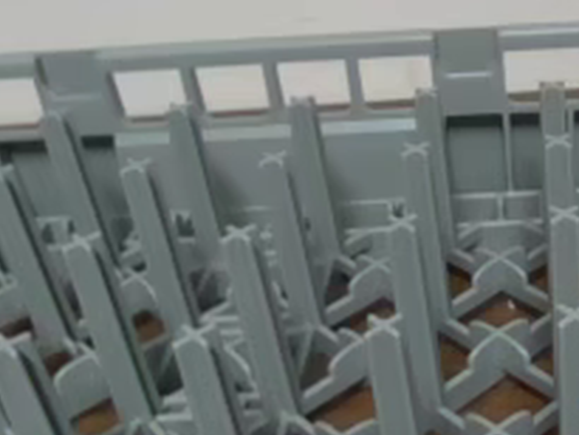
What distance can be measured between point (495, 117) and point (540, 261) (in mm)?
72

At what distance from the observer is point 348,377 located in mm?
362

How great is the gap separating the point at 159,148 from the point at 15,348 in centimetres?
18.1

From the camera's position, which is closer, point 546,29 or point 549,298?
point 549,298

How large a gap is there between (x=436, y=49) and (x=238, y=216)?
4.86 inches

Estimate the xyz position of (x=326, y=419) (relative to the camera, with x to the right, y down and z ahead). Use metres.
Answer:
(0.015, 0.076, 0.353)

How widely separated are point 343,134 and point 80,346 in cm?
14.5

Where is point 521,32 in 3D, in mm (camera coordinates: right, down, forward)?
(104, -85, 408)

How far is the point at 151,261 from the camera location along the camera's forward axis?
39.4 centimetres

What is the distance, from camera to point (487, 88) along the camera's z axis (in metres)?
0.416

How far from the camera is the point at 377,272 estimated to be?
40.3 centimetres

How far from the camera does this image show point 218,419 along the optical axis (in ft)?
0.912

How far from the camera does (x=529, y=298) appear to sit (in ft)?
1.248

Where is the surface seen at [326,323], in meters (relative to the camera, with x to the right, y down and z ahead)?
(0.016, 0.044, 0.394)

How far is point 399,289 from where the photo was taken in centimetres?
30.3

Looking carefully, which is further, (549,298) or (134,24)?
(134,24)

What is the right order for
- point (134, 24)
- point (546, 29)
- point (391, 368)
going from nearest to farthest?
point (391, 368)
point (546, 29)
point (134, 24)

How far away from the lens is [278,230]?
0.368 meters

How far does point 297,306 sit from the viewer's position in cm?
38.3

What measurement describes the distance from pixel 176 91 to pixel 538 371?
227 millimetres

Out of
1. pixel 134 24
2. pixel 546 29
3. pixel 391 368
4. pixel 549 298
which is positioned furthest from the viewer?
pixel 134 24

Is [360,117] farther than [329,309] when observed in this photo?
Yes

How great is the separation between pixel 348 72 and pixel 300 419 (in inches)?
6.66
